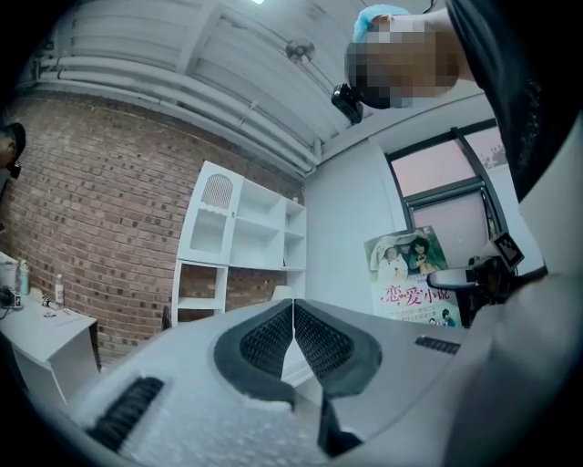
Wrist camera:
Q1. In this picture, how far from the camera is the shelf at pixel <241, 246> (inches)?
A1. That's 44.1 inches.

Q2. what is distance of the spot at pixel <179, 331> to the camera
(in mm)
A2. I'd estimate 52 millimeters.

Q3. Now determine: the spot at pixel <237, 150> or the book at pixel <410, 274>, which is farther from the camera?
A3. Probably the spot at pixel <237, 150>.

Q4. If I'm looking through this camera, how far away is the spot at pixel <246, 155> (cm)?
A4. The spot at pixel <246, 155> sits about 141.5 centimeters away.

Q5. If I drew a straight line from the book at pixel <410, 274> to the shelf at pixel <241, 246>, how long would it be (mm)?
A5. 1125 millimeters or so.

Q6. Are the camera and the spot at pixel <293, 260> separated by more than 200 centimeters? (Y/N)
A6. N

